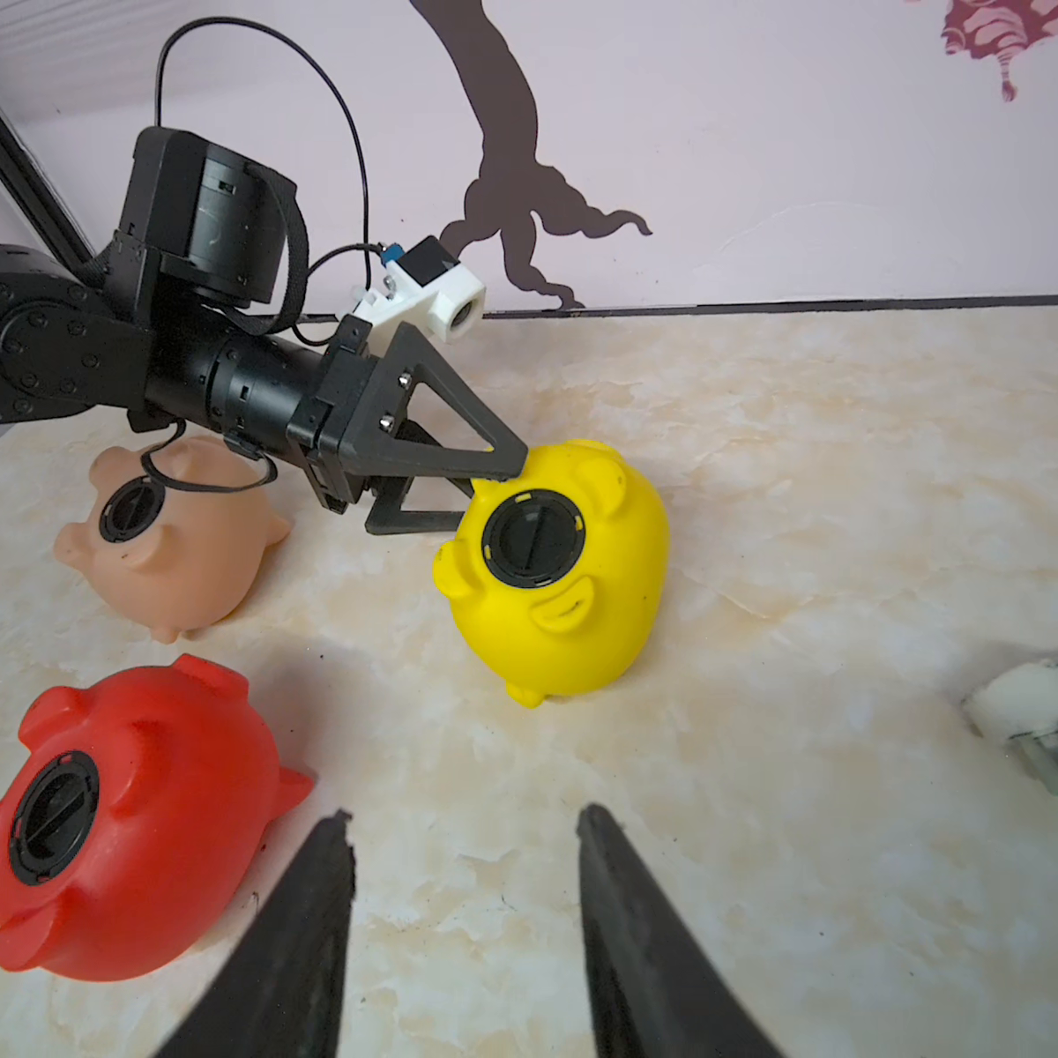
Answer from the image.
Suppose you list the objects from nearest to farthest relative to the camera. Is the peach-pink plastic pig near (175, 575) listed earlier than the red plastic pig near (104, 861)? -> No
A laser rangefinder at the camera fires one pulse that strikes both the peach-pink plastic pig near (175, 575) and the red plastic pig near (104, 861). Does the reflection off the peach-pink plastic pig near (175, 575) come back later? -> Yes
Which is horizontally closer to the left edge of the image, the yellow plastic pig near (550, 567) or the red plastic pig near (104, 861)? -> The red plastic pig
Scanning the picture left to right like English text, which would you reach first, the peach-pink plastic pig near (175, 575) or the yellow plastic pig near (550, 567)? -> The peach-pink plastic pig
